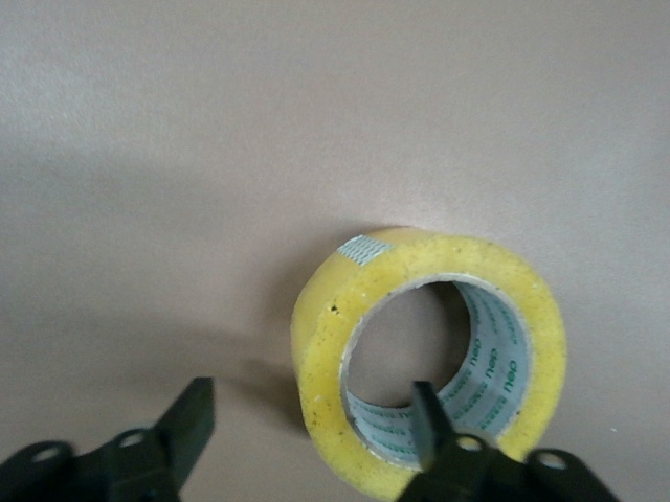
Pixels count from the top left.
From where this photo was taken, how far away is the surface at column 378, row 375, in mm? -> I'd say 202 mm.
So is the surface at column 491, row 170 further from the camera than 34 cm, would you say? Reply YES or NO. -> NO.
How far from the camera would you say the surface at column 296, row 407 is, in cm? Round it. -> It's 19 cm away.
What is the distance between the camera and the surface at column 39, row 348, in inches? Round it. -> Approximately 7 in.
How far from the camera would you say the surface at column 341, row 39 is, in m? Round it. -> Close to 0.18 m.
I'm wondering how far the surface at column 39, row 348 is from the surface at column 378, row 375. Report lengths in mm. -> approx 151 mm
